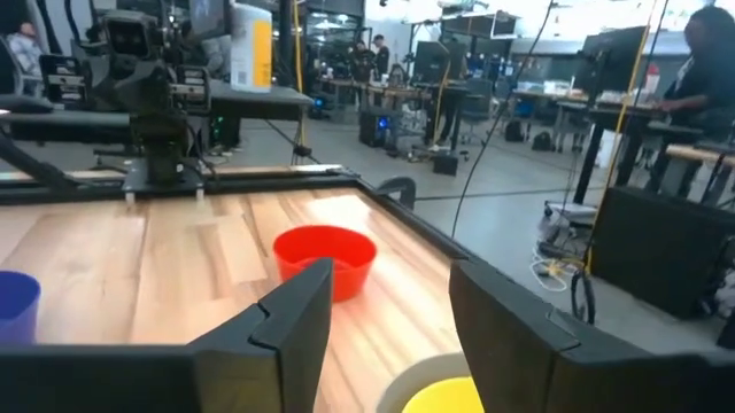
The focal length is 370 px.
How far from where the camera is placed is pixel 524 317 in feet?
0.226

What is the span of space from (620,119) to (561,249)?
0.990 metres

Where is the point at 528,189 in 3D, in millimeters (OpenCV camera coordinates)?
(1808, -195, 4066)

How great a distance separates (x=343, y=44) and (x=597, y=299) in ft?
14.653

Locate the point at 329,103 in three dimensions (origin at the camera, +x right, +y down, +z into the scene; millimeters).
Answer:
(-523, -1553, 5557)

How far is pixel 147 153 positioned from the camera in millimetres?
626

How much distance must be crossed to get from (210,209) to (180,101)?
19.4 centimetres

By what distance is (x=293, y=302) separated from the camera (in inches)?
2.95

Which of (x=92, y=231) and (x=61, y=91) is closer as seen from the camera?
(x=61, y=91)

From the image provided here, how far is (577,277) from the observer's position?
2.014m

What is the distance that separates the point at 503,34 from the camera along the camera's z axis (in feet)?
16.283

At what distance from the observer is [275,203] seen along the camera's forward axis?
68.3 centimetres

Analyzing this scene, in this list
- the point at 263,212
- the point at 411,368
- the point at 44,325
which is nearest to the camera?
the point at 411,368

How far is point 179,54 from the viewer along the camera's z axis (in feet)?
1.805

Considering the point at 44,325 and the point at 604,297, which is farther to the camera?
the point at 604,297

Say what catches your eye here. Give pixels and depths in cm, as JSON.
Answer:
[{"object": "yellow bowl", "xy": [443, 397], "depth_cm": 25.8}]

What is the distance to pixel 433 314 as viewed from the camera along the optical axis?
16.34 inches

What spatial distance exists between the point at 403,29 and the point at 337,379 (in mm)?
5417
